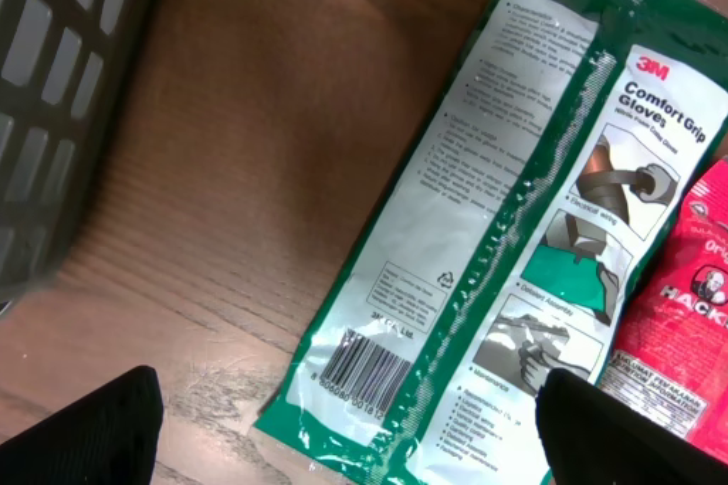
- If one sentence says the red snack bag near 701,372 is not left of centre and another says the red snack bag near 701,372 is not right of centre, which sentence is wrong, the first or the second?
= the second
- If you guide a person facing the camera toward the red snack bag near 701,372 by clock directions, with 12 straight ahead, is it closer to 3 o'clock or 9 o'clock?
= 9 o'clock
